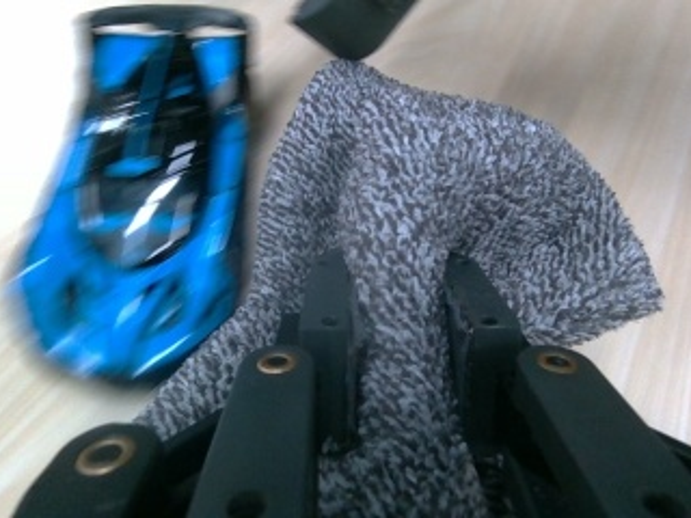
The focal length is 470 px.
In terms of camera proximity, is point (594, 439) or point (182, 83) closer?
point (594, 439)

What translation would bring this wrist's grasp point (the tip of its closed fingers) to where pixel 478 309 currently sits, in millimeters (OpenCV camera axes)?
(13, 1, -33)

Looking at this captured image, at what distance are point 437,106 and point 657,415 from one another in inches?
5.31

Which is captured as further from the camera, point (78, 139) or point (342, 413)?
point (78, 139)

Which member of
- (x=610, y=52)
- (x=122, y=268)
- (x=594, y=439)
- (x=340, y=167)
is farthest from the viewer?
(x=610, y=52)

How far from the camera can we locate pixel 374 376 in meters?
0.084

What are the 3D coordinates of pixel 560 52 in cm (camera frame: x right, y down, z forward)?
(11.8, -11.3, 25.5)

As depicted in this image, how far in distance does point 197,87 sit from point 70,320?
97 millimetres

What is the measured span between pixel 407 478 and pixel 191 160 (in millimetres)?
127

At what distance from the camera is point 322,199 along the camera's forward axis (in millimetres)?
122

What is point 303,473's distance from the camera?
50 millimetres

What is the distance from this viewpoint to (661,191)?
8.39 inches

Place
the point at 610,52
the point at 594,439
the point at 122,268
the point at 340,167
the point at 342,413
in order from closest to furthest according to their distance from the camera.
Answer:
the point at 594,439 → the point at 342,413 → the point at 340,167 → the point at 122,268 → the point at 610,52

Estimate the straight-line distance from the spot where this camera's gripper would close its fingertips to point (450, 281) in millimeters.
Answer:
25

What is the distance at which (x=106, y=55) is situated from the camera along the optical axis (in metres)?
0.184

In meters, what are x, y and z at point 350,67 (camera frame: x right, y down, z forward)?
(0.001, -0.050, 0.123)

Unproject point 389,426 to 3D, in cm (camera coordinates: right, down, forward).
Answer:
(0.8, 2.9, 8.0)

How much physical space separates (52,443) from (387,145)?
0.436ft

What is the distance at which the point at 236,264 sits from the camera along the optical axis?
159mm

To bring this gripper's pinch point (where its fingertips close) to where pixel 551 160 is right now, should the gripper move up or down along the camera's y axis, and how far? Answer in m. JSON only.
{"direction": "up", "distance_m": 0.029}

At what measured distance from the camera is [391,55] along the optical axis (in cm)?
24.1

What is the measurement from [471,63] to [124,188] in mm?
183

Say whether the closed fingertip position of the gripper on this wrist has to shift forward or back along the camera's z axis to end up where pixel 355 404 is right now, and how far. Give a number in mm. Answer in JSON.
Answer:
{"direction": "back", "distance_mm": 32}

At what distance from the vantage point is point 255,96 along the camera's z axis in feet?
0.718

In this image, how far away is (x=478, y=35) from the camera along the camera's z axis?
10.10 inches

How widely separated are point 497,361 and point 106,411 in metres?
0.127
